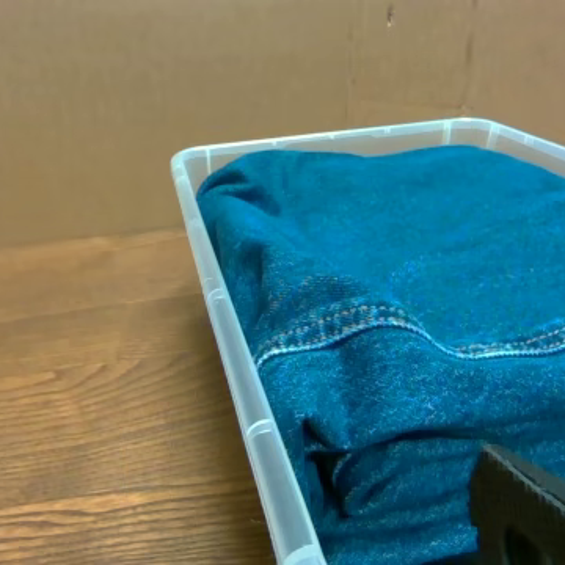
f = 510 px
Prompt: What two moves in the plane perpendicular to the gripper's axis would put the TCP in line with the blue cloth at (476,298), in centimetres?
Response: Right 11.2 centimeters and down 3.2 centimeters

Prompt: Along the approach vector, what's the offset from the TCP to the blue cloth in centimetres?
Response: Approximately 12.7 centimeters

